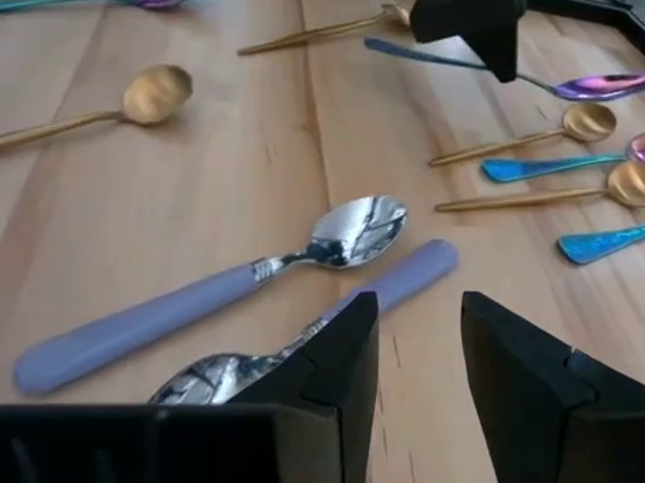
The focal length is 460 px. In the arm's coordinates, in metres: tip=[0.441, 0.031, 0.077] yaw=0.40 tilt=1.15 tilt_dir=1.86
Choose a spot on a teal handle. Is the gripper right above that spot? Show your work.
Teal handle: pixel (583, 247)
Going straight down, the gripper lands at: (353, 441)
Error right in the picture ≈ 0.131 m
Error up in the picture ≈ 0.120 m
Picture right, in the arm's axes = (cos(yaw), sin(yaw)) = (cos(0.40), sin(0.40)) = (0.921, 0.389)
Picture up, in the arm's axes = (-sin(yaw), cos(yaw)) = (-0.389, 0.921)
Move = error right × picture right + error up × picture up = 0.131 × (0.921, 0.389) + 0.120 × (-0.389, 0.921) = (0.074, 0.161) m
Target = tip + move = (0.441, 0.031) + (0.074, 0.161) = (0.515, 0.192) m
Distance to move = √(0.074² + 0.161²) = 0.177 m
Lined up (within 0.02 m)? 0.177 ≥ 0.02, so no
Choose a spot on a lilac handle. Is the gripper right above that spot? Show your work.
Lilac handle: pixel (61, 359)
Going straight down, the gripper lands at: (353, 441)
Error right in the picture ≈ -0.105 m
Error up in the picture ≈ 0.016 m
Picture right, in the arm's axes = (cos(yaw), sin(yaw)) = (cos(0.40), sin(0.40)) = (0.921, 0.389)
Picture up, in the arm's axes = (-sin(yaw), cos(yaw)) = (-0.389, 0.921)
Move = error right × picture right + error up × picture up = -0.105 × (0.921, 0.389) + 0.016 × (-0.389, 0.921) = (-0.103, -0.026) m
Target = tip + move = (0.441, 0.031) + (-0.103, -0.026) = (0.338, 0.005) m
Distance to move = √((-0.103)² + (-0.026)²) = 0.106 m
Lined up (within 0.02 m)? 0.106 ≥ 0.02, so no
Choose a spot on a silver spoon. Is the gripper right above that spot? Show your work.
Silver spoon: pixel (359, 228)
Going straight down, the gripper lands at: (353, 441)
Error right in the picture ≈ -0.005 m
Error up in the picture ≈ 0.090 m
Picture right, in the arm's axes = (cos(yaw), sin(yaw)) = (cos(0.40), sin(0.40)) = (0.921, 0.389)
Picture up, in the arm's axes = (-sin(yaw), cos(yaw)) = (-0.389, 0.921)
Move = error right × picture right + error up × picture up = -0.005 × (0.921, 0.389) + 0.090 × (-0.389, 0.921) = (-0.040, 0.081) m
Target = tip + move = (0.441, 0.031) + (-0.040, 0.081) = (0.401, 0.112) m
Distance to move = √((-0.040)² + 0.081²) = 0.090 m
Lined up (within 0.02 m)? 0.090 ≥ 0.02, so no
